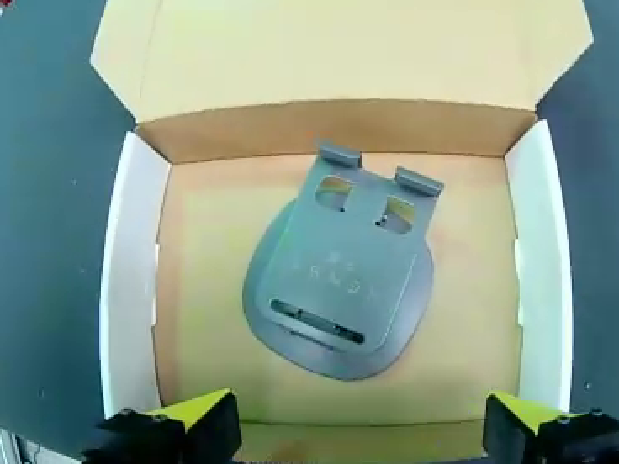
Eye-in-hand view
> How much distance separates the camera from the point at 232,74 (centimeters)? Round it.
15 centimeters
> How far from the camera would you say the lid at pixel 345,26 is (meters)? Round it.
0.14 meters
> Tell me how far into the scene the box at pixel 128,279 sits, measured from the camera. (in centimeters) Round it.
16 centimeters
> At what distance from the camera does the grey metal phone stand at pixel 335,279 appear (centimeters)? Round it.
14 centimeters
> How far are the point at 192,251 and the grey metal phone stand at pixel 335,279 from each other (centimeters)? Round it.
8 centimeters
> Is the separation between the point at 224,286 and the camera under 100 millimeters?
no
